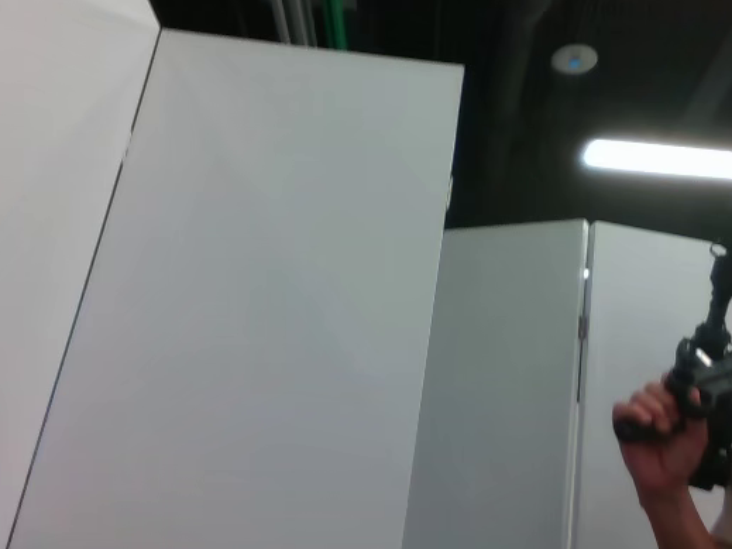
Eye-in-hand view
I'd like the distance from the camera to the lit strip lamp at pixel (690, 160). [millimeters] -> around 3589 mm
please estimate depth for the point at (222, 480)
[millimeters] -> around 893 mm
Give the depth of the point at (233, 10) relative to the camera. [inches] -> around 131.4 in
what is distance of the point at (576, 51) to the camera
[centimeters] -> around 377.6 cm
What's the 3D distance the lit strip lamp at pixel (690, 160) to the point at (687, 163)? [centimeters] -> around 1.6 cm
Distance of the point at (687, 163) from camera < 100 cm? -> nope
